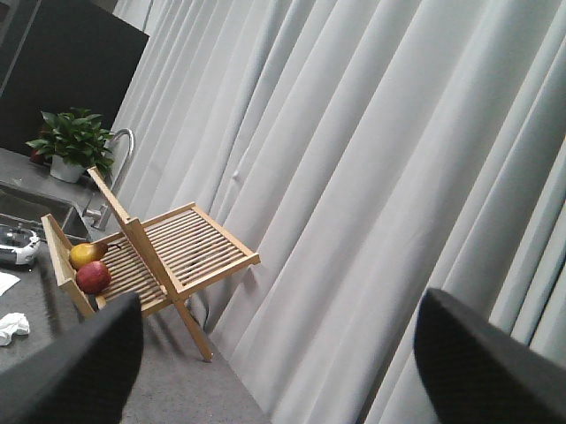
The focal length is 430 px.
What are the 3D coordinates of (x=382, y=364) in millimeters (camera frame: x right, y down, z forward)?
(170, 286, 770)

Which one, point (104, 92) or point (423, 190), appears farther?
point (104, 92)

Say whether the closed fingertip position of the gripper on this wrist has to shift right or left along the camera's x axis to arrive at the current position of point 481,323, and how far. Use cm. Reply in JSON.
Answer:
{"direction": "right", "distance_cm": 4.0}

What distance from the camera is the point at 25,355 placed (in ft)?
2.43

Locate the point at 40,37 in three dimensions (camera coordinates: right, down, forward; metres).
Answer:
(-1.254, -0.841, 2.226)

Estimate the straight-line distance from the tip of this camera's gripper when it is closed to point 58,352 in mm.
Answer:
56

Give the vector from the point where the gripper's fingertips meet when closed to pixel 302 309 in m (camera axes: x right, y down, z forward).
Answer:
(0.034, 0.194, 0.795)

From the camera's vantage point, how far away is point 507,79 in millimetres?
739

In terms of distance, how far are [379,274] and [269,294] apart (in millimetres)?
301

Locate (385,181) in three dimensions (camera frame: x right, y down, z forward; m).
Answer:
(0.198, -0.042, 0.868)

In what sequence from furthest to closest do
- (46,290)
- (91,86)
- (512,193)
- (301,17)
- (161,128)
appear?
(91,86)
(161,128)
(301,17)
(46,290)
(512,193)

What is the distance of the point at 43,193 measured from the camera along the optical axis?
5.769 ft

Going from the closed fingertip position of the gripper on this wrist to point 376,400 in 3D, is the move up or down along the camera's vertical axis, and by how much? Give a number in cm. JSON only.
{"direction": "down", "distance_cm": 29.4}

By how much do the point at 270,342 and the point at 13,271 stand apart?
608 millimetres

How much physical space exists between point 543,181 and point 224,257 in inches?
26.65

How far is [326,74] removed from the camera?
3.500 feet

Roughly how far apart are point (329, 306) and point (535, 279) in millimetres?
410

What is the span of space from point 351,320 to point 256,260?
289 mm

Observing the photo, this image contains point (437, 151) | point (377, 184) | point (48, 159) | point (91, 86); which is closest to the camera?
point (437, 151)

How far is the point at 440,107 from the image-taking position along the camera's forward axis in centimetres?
79.5

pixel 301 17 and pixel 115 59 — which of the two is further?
pixel 115 59

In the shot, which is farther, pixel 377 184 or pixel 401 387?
pixel 377 184

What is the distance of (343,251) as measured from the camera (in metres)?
0.89

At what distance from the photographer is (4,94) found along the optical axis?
7.200 feet

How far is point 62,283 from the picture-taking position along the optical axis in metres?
0.81

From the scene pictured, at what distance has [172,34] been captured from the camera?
2199 millimetres
